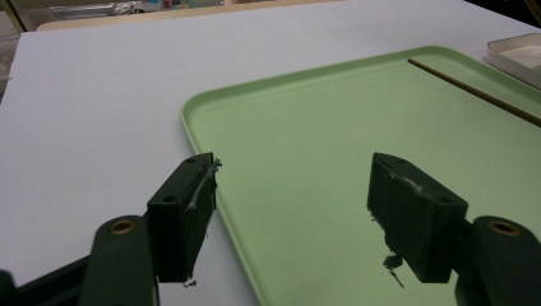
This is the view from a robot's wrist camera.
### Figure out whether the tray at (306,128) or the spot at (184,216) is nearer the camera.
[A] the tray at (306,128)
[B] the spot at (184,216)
B

